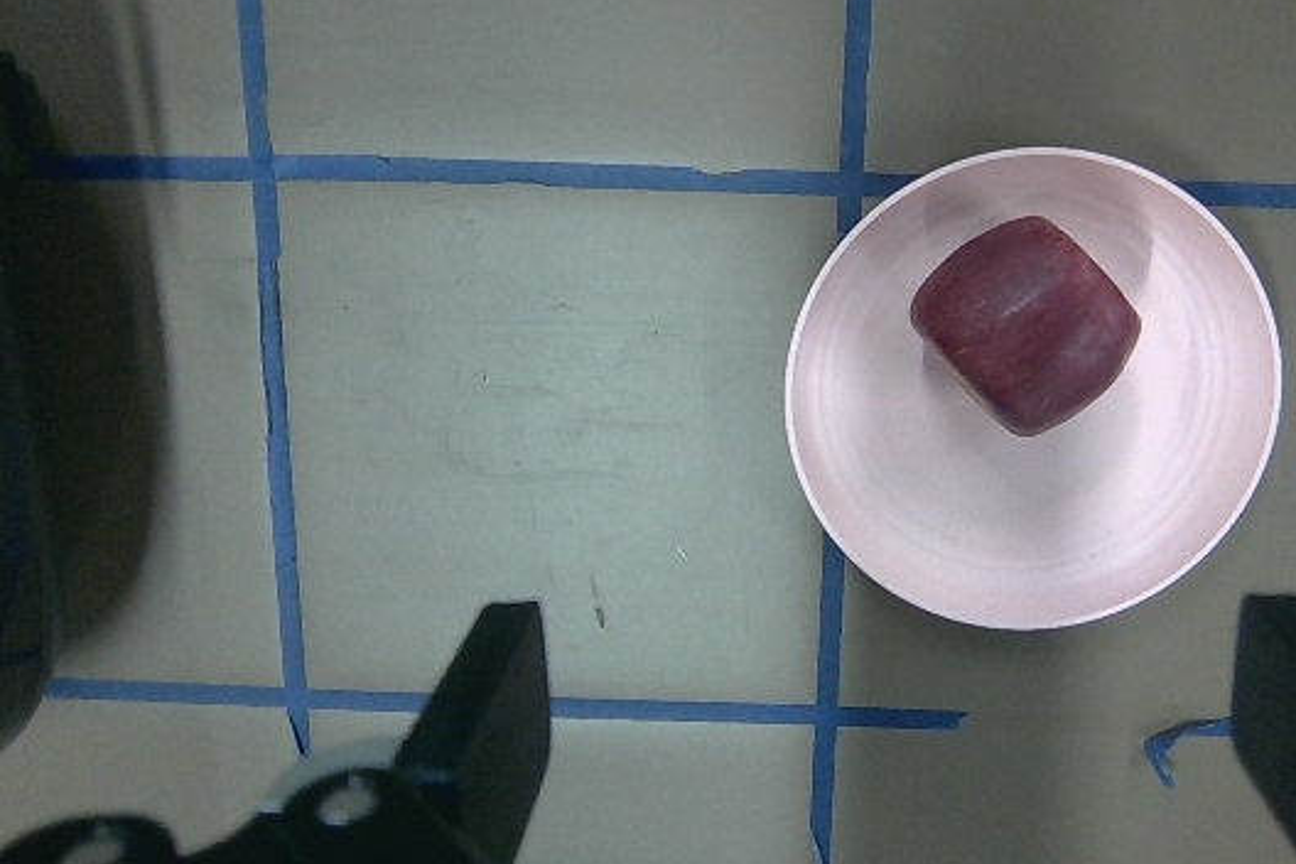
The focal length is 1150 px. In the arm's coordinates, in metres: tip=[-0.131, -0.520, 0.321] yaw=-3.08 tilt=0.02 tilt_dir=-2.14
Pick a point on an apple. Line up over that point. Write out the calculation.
Apple: at (1024, 325)
Spot straight below the gripper: (842, 302)
Offset right in the image ≈ 0.062 m
Offset up in the image ≈ -0.001 m
Image right, in the arm's axes = (cos(yaw), sin(yaw)) = (cos(-3.08), sin(-3.08)) = (-0.998, -0.062)
Image up, in the arm's axes = (-sin(yaw), cos(yaw)) = (0.062, -0.998)
Move = offset right · image right + offset up · image up = 0.062 · (-0.998, -0.062) + (-0.001) · (0.062, -0.998) = (-0.062, -0.003) m
Goal = tip + move = (-0.131, -0.520) + (-0.062, -0.003) = (-0.193, -0.523) m
Distance to move = √((-0.062)² + (-0.003)²) = 0.062 m
Lined up already (within 0.02 m)? 0.062 ≥ 0.02, so no
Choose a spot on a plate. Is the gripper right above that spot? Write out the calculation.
Plate: at (1032, 524)
Spot straight below the gripper: (842, 302)
Offset right in the image ≈ 0.079 m
Offset up in the image ≈ -0.099 m
Image right, in the arm's axes = (cos(yaw), sin(yaw)) = (cos(-3.08), sin(-3.08)) = (-0.998, -0.062)
Image up, in the arm's axes = (-sin(yaw), cos(yaw)) = (0.062, -0.998)
Move = offset right · image right + offset up · image up = 0.079 · (-0.998, -0.062) + (-0.099) · (0.062, -0.998) = (-0.085, 0.094) m
Goal = tip + move = (-0.131, -0.520) + (-0.085, 0.094) = (-0.216, -0.426) m
Distance to move = √((-0.085)² + 0.094²) = 0.127 m
Lined up (within 0.02 m)? 0.127 ≥ 0.02, so no
